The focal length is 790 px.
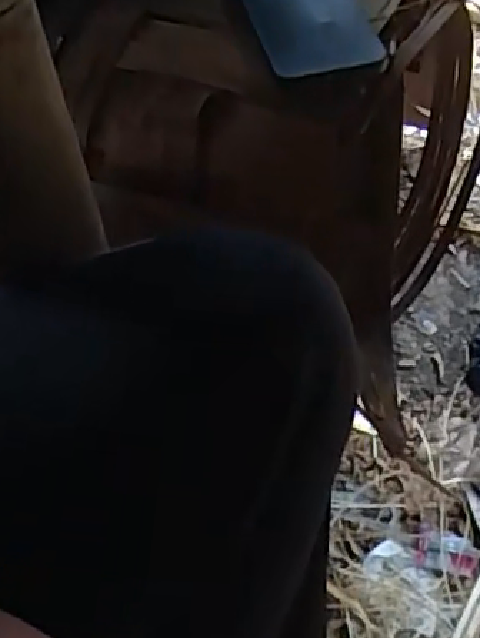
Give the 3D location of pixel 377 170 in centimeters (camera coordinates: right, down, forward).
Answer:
(9.3, -10.0, 51.9)

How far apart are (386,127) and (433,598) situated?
36.90 inches

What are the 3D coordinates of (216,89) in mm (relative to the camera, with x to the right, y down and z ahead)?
(-15, -154, 520)

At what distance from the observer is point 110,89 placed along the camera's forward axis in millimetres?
538

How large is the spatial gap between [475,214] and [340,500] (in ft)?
2.58

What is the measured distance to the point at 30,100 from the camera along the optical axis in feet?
1.14

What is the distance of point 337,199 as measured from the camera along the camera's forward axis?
531 mm

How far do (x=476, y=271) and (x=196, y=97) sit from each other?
4.336ft

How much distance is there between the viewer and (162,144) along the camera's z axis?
535 mm

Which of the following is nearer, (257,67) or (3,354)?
(3,354)

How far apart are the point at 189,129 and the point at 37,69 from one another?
0.19 m

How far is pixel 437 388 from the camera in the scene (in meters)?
1.50

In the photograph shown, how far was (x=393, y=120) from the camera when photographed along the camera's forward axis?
0.52 metres

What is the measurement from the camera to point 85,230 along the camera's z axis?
0.42 meters

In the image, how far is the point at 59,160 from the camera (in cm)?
37.9

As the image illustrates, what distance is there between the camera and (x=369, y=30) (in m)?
0.54

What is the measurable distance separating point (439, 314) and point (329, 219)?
1.13m

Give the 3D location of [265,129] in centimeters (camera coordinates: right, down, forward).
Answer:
(1.7, -12.8, 52.0)

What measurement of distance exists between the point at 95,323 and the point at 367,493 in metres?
1.02
